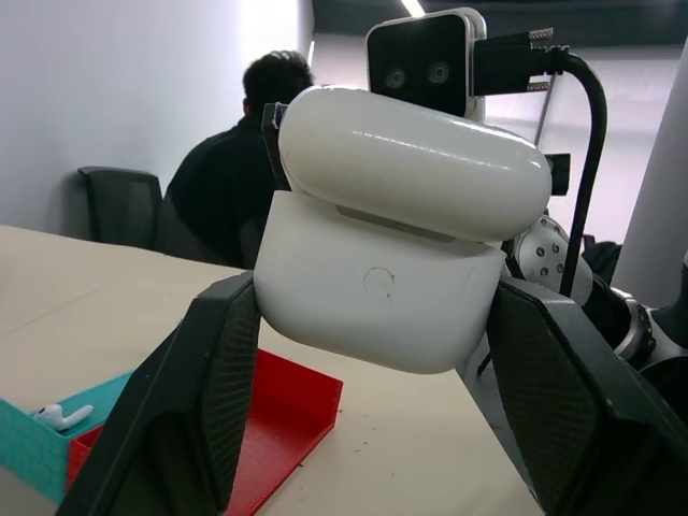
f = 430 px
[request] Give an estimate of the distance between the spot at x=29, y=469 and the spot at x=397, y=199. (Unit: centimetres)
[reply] 27.0 centimetres
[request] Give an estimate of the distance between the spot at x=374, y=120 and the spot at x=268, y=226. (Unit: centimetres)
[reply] 3.2 centimetres
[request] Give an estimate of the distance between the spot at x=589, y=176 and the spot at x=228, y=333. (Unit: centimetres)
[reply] 16.0 centimetres
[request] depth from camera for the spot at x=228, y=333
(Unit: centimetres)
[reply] 7.3 centimetres
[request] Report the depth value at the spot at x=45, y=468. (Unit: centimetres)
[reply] 22.5 centimetres
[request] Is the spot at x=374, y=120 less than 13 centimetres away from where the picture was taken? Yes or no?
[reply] yes
